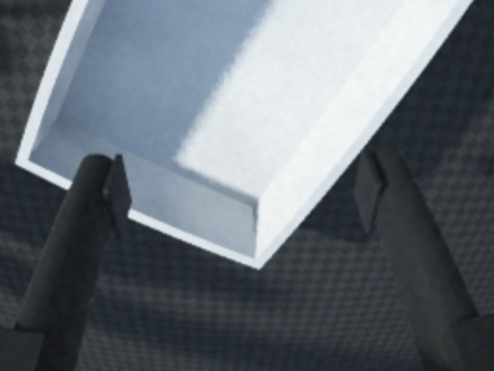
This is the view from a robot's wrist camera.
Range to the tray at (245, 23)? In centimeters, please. about 20.6 centimeters
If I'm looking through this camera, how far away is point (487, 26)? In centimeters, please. about 21.0 centimeters
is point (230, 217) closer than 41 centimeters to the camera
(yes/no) yes
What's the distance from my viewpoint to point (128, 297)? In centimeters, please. about 33.5 centimeters
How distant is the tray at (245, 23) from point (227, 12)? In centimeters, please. about 1.1 centimeters
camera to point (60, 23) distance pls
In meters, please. about 0.204 meters
